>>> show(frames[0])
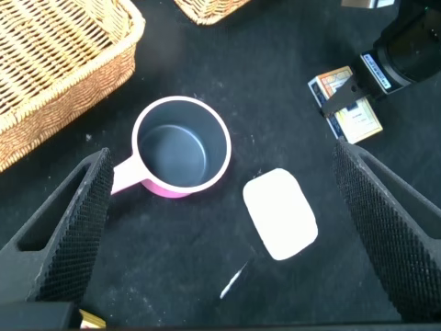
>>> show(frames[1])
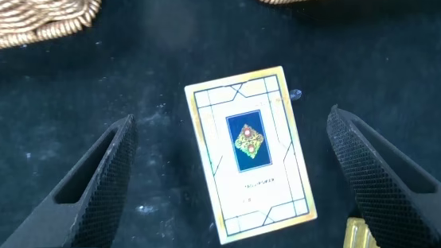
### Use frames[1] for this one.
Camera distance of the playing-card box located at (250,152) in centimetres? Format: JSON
{"answer_cm": 15.8}

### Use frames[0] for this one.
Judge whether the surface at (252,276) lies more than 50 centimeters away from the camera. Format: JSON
{"answer": false}

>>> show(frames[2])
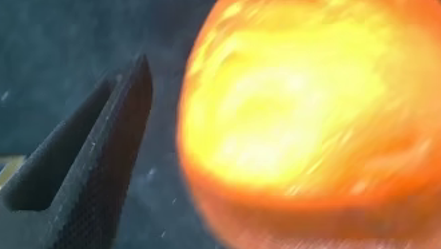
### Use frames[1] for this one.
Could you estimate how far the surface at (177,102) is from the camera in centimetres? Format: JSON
{"answer_cm": 16.3}

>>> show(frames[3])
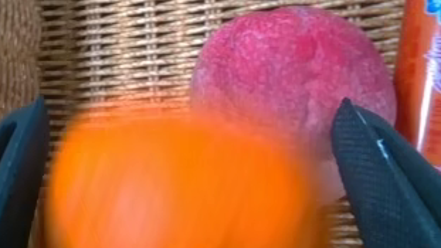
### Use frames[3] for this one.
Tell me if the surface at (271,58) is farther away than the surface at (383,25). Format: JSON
{"answer": false}

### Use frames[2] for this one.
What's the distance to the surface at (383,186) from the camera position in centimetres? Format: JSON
{"answer_cm": 7.3}

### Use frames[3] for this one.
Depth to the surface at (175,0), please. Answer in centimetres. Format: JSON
{"answer_cm": 22.0}

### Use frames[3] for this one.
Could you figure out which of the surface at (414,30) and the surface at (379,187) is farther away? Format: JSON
{"answer": "surface at (414,30)"}

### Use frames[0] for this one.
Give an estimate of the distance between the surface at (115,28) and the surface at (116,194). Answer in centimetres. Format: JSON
{"answer_cm": 16.2}

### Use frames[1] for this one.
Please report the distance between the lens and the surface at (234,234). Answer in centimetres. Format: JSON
{"answer_cm": 15.1}

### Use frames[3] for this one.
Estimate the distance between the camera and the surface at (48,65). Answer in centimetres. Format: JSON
{"answer_cm": 22.4}

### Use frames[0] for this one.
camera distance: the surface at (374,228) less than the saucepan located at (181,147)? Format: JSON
{"answer": true}

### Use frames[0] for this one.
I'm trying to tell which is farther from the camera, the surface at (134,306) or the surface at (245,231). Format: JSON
{"answer": "surface at (245,231)"}

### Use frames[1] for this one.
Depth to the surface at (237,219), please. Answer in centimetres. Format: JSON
{"answer_cm": 15.2}

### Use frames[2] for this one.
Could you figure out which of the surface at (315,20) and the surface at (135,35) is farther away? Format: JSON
{"answer": "surface at (135,35)"}

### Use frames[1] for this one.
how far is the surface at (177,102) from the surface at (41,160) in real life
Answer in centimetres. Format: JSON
{"answer_cm": 8.8}

